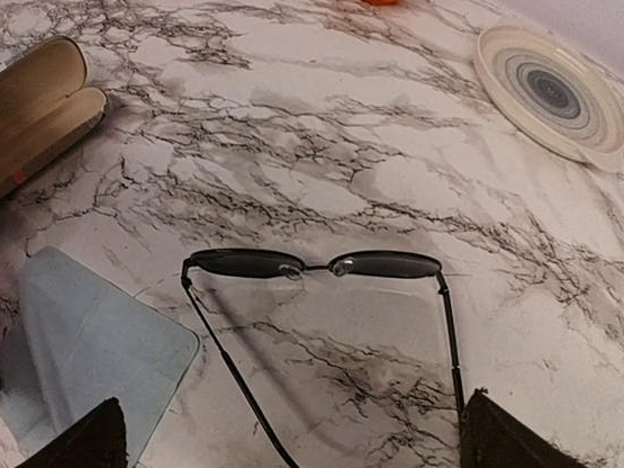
Say how far pixel column 228, row 73 is from the sunglasses at column 379, row 264.
21.6 centimeters.
From this vantage point, how far off is pixel column 575, row 291?
23.8 centimeters.
Estimate how far from the lens the sunglasses at column 379, row 264 is.
20.1 centimeters.
Measure the straight-line distance from pixel column 395, row 379 to pixel column 117, row 127.
27.0 centimeters.
I'd like the distance from the camera to pixel column 252, row 411.
19.1 centimeters.
If I drew a straight line from pixel column 252, row 411 to pixel column 575, row 284, how long would it be?
23.9 centimeters.
Which one is more distant from the lens: pixel column 228, row 73 or pixel column 343, row 314?
Pixel column 228, row 73.
